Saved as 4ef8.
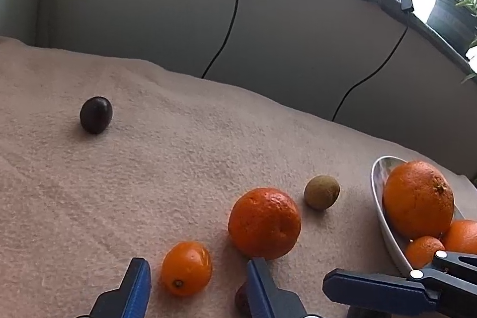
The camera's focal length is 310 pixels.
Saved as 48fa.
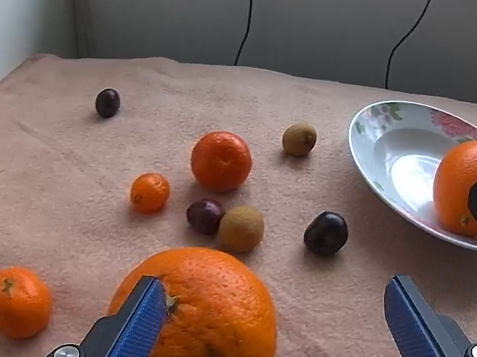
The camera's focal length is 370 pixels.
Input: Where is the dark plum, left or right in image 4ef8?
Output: left
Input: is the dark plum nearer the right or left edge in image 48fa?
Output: right
